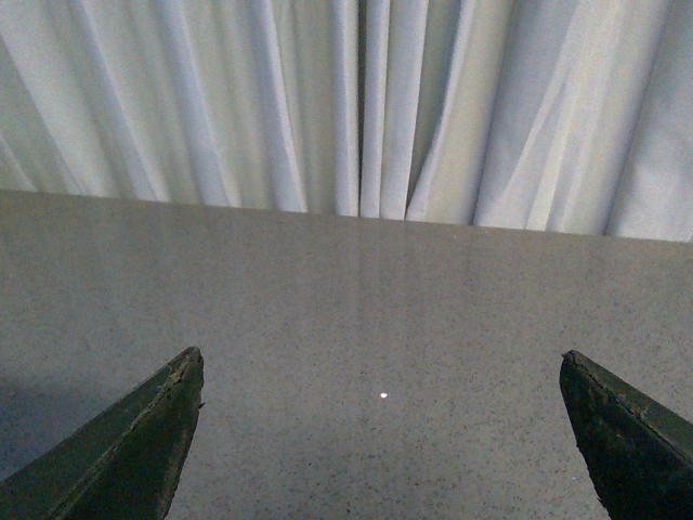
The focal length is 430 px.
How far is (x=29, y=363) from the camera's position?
1.402ft

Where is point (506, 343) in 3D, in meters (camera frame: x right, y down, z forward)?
(0.160, 0.079, 0.433)

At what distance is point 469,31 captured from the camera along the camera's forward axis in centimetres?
49.8

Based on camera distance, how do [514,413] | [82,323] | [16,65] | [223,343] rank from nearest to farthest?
[514,413], [223,343], [82,323], [16,65]

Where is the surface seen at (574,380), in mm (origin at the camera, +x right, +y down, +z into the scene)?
(50, 25, 93)

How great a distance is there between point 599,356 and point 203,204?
0.62 metres

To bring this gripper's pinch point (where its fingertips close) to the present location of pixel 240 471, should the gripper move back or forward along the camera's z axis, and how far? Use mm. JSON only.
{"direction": "forward", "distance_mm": 224}

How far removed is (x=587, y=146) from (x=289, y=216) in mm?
436

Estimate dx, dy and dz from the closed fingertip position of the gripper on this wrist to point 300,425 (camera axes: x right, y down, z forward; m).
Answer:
(-0.047, 0.111, 0.258)

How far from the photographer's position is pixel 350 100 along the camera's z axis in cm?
58.1

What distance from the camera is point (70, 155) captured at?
29.23 inches

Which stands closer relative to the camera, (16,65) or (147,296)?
(147,296)

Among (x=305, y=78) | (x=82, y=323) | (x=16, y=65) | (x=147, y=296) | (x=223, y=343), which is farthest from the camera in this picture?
(x=16, y=65)

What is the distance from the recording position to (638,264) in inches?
21.60

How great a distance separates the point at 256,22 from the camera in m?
0.56

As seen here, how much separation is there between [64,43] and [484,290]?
721mm

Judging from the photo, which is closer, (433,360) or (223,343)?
(433,360)

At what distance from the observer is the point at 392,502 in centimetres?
30.2

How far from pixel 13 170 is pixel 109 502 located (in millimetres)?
962

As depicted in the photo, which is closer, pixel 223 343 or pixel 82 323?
pixel 223 343

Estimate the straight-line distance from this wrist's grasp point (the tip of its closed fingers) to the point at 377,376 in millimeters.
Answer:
312

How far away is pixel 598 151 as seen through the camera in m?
0.57

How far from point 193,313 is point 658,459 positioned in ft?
1.56

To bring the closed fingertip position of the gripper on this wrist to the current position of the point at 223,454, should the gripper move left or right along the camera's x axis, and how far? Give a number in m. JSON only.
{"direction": "left", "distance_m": 0.105}

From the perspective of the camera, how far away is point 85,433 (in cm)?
7.0

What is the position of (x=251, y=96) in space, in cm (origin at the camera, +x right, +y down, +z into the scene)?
(-14.1, -24.9, 63.6)
